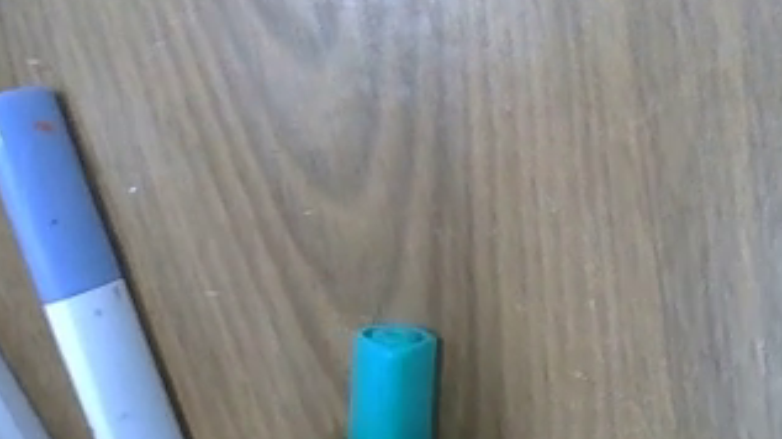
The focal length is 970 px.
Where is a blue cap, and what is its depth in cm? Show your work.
Position in the image: (18, 122)
Edges: (7, 91), (83, 289)
Apparent span = √((83 − 7)² + (289 − 91)²) = 212 px
Real span ≈ 3.0 cm
Distance = focal length × real span ÷ apparent span = 970 × 3.0 ÷ 212 = 13.7 cm
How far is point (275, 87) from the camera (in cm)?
13.9
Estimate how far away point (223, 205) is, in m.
0.146
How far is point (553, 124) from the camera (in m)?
0.135
